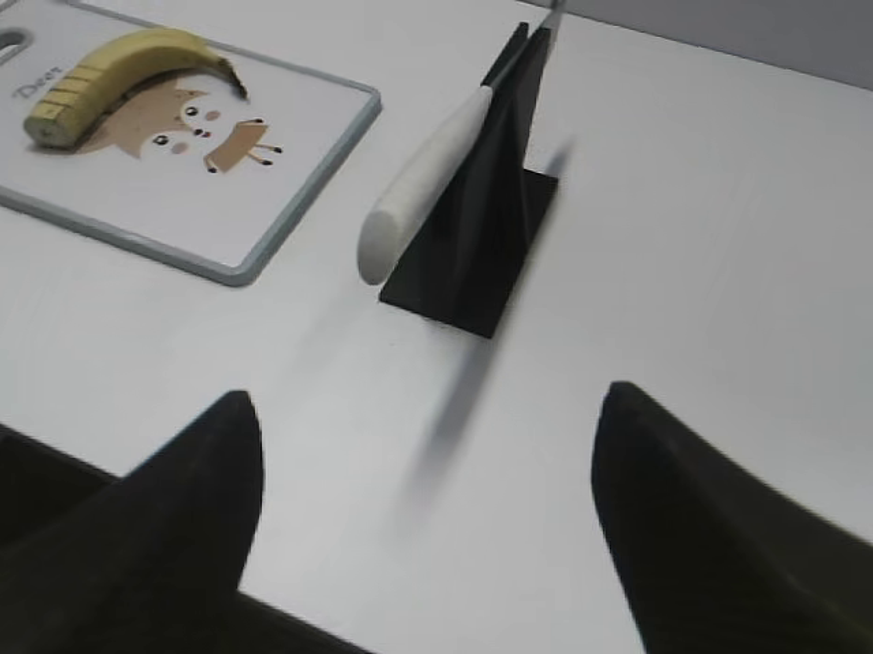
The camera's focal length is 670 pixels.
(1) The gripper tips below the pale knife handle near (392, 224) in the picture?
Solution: Yes.
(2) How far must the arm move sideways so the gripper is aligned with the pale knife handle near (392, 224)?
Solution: Left: 1.4 centimetres.
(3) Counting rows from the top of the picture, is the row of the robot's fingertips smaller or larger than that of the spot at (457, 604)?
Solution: Smaller.
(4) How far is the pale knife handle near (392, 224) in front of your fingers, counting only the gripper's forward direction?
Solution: Approximately 16.5 centimetres.
